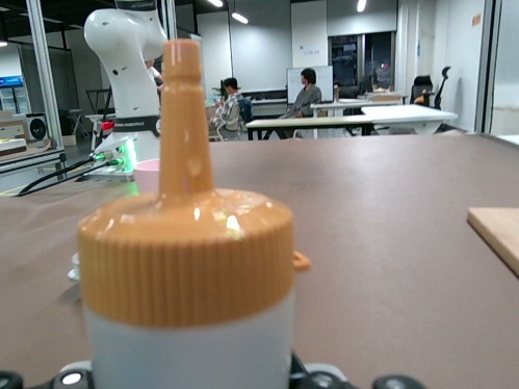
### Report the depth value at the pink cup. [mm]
393

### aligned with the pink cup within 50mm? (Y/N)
N

